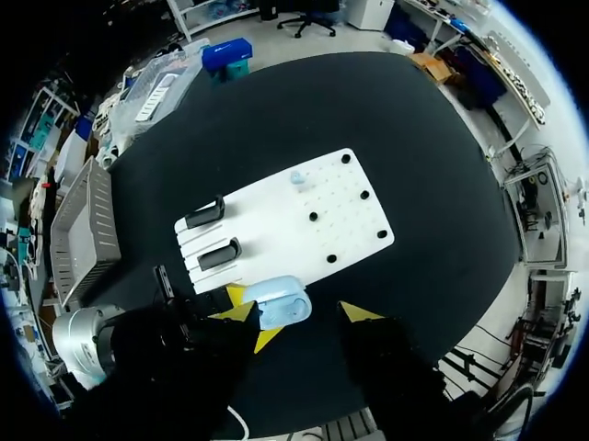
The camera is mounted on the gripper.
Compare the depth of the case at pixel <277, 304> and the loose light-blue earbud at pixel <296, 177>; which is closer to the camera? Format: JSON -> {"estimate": "case"}
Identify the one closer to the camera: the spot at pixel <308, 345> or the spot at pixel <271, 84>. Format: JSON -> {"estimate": "spot at pixel <308, 345>"}
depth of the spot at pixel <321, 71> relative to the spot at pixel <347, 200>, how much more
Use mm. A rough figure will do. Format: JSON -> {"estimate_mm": 43}
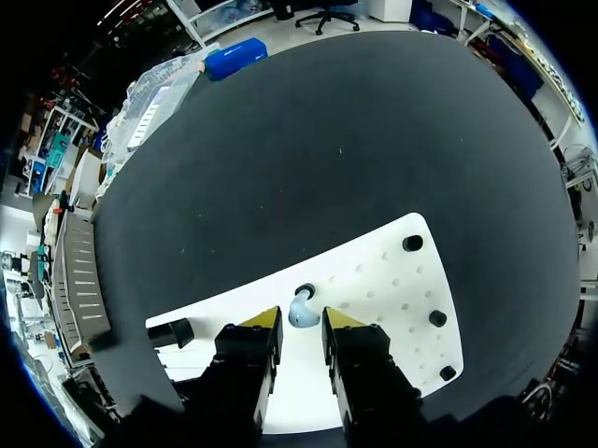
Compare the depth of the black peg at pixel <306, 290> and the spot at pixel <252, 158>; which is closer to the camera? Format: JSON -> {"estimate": "black peg at pixel <306, 290>"}
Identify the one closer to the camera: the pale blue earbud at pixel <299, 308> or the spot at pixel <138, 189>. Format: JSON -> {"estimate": "pale blue earbud at pixel <299, 308>"}
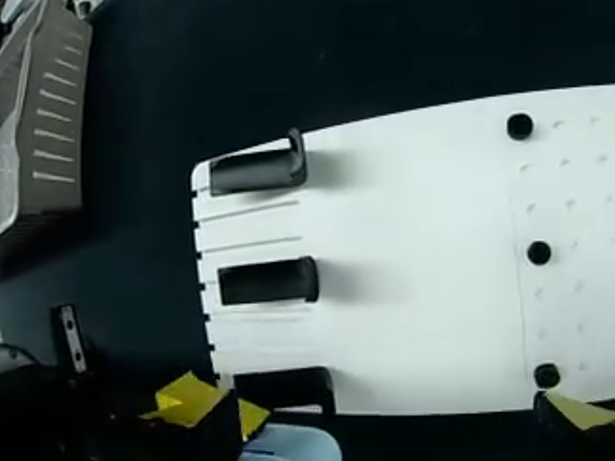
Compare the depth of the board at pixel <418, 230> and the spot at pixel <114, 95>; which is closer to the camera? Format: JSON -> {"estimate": "board at pixel <418, 230>"}
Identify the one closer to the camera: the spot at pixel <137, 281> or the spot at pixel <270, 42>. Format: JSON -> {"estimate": "spot at pixel <270, 42>"}
